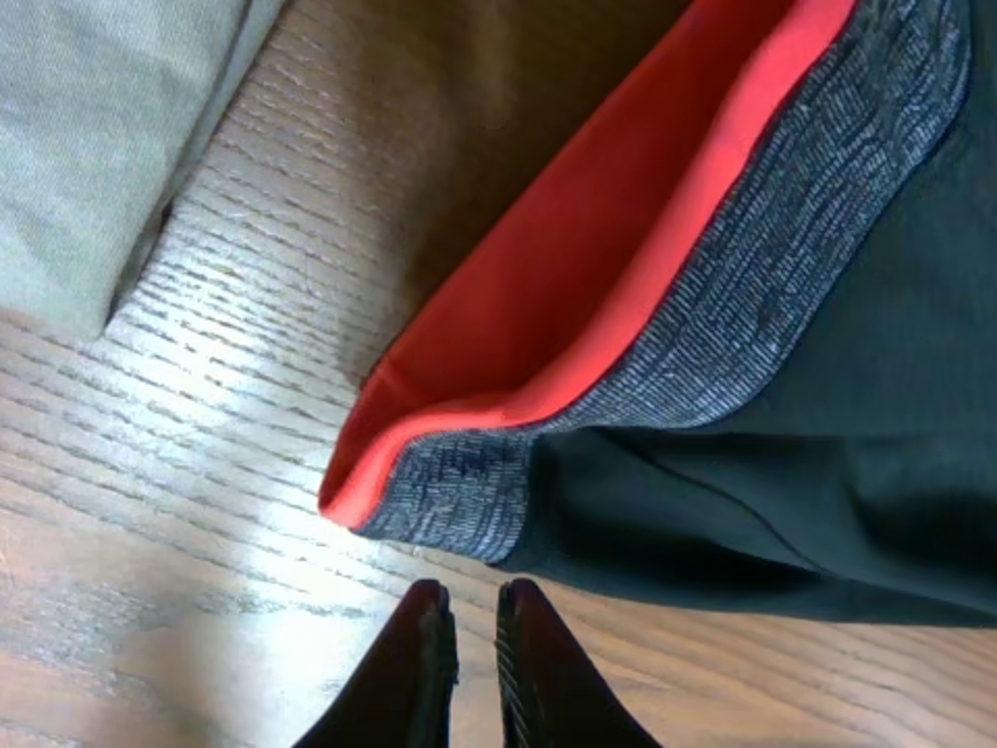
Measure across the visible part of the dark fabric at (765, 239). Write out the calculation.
Physical span ≈ 16.1 cm
Endpoints: (449, 550), (969, 39)
Span in pixels = √((969 − 449)² + (550 − 39)²) = 729 px
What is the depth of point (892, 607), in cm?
22.2
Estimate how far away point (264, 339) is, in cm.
16.0
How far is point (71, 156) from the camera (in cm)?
10.8
